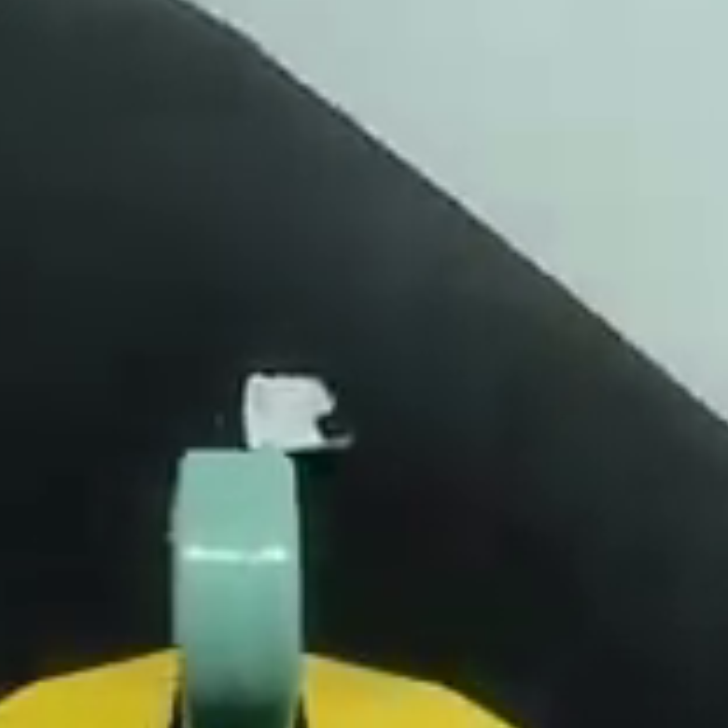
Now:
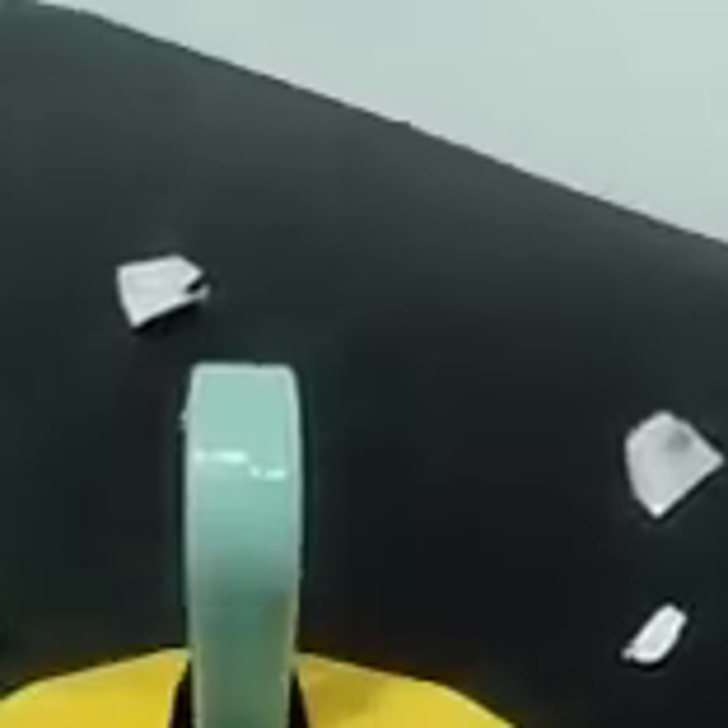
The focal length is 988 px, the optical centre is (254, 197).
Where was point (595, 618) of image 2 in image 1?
out of view
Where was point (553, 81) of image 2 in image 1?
[718, 285]
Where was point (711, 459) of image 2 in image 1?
out of view
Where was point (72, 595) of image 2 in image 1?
out of view
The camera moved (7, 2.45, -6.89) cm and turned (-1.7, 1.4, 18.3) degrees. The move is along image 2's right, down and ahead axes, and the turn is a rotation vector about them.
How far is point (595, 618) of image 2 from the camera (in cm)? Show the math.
Match in image 1: out of view, so can't triangulate
Depth by eye ≈ 28.6 cm
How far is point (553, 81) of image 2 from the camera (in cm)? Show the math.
Match in image 1: (718, 285)
Lens distortion: too large to triangulate
Depth by eye ≈ 62.1 cm
